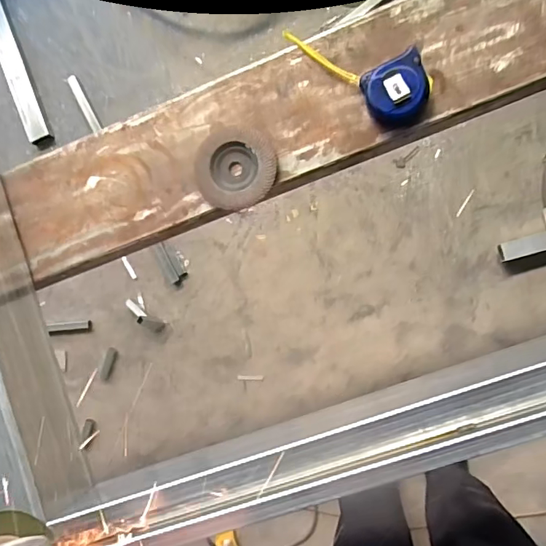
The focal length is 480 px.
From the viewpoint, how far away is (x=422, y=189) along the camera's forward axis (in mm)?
1196

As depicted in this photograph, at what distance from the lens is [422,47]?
0.54 m

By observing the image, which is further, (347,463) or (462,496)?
(462,496)

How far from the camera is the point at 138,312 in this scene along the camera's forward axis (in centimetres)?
125.7

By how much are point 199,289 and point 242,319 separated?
14.0cm

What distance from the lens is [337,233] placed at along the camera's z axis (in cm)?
121.5

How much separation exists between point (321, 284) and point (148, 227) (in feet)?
2.27

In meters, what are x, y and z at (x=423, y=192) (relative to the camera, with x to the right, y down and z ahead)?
(0.372, -0.198, 1.194)

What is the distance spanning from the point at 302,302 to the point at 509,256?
1.636ft

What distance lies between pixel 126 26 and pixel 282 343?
37.34 inches

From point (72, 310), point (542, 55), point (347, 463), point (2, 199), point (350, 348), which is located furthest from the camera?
point (72, 310)

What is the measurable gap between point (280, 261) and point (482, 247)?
1.610ft

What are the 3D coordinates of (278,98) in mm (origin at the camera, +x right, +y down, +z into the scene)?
(6, -204, 565)

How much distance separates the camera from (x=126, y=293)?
131.1 centimetres

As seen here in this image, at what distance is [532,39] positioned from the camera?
525mm

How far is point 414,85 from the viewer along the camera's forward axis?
513mm

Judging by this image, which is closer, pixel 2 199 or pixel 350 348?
pixel 2 199

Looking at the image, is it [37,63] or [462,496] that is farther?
[37,63]

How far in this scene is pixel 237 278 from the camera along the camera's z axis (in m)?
1.26

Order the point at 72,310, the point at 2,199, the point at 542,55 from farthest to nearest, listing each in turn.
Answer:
the point at 72,310 → the point at 2,199 → the point at 542,55

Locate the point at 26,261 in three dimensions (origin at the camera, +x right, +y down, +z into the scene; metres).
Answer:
(-0.308, -0.014, 0.605)

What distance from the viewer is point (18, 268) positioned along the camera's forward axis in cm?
58.7

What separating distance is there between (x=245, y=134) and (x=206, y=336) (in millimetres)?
793
